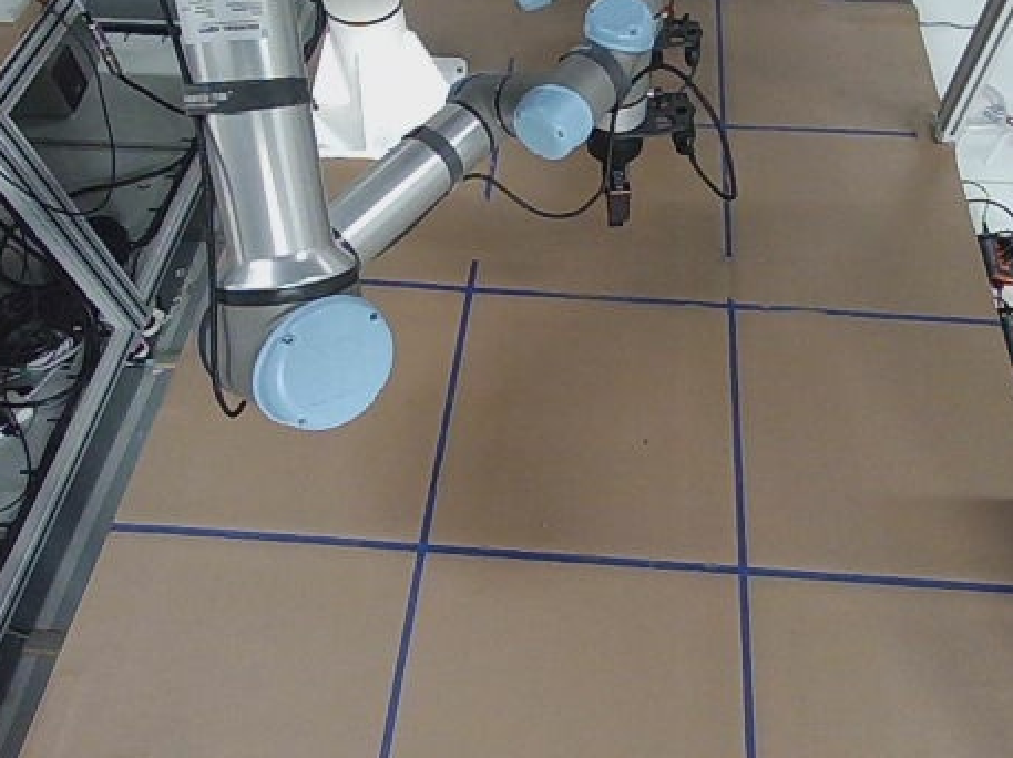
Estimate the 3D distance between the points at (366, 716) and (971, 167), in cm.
138.6
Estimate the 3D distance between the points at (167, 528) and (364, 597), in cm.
27.7
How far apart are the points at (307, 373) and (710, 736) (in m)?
0.606
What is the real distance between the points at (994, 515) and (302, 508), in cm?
88.8
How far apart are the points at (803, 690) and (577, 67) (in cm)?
73.8
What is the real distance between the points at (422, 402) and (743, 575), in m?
0.485
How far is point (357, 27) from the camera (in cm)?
129.0
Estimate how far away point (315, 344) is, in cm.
64.9
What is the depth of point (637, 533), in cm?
103.2
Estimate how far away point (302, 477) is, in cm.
107.9
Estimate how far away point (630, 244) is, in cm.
130.7
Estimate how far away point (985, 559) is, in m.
1.014
